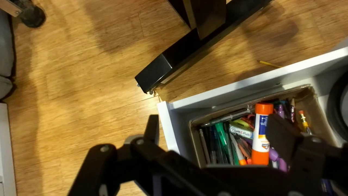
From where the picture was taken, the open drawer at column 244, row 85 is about 0.32 metres away.
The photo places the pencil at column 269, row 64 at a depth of 0.75 metres.
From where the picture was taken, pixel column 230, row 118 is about 0.36 metres away.
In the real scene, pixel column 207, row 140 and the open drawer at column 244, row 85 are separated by 0.13 metres, point to point.
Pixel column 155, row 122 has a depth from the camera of 0.14 metres.
